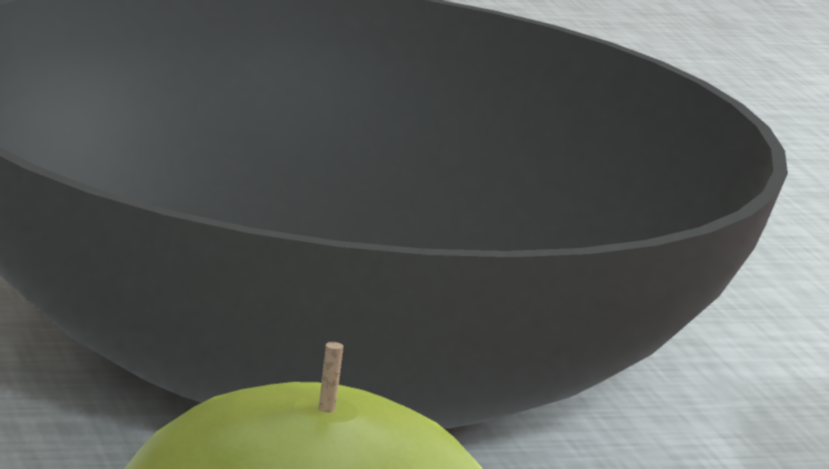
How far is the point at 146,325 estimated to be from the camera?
0.488m

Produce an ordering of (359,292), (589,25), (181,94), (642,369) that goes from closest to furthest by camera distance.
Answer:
(359,292), (642,369), (181,94), (589,25)

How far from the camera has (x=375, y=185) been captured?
62.5 centimetres

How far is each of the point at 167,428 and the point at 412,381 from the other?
0.336 ft

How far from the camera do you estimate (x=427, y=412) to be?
503 mm

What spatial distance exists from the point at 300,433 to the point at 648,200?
230 millimetres

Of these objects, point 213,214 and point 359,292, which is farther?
point 213,214

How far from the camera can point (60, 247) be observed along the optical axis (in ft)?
1.593

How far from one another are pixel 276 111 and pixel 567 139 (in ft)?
0.231

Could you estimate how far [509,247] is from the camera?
609mm

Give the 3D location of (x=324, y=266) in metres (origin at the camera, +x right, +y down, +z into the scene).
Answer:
(-0.016, 0.006, 0.466)

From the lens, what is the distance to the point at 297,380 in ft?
1.602

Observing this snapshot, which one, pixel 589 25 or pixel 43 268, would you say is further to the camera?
pixel 589 25

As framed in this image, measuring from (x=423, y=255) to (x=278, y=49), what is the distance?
17.6 centimetres

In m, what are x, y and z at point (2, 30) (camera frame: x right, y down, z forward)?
(-0.092, -0.045, 0.583)

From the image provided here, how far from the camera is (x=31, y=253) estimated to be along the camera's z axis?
49.4cm

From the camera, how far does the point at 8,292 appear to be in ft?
1.900
